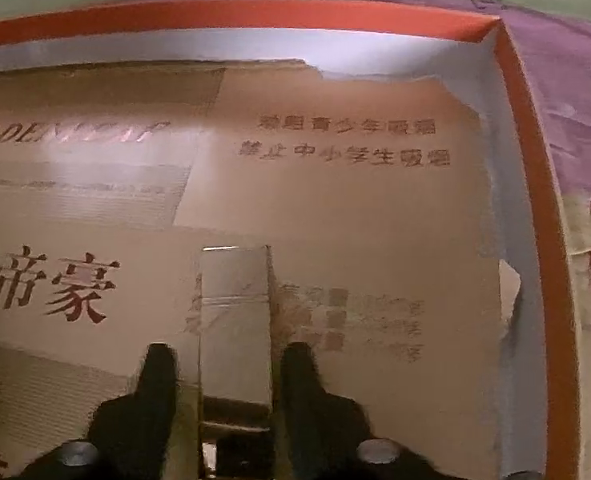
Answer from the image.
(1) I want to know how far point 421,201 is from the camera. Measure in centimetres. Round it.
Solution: It's 16 cm away.
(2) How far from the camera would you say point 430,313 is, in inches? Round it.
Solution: 5 in or so.
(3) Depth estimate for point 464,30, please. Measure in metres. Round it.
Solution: It's roughly 0.17 m from the lens.
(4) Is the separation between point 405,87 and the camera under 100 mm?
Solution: No
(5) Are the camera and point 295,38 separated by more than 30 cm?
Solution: No
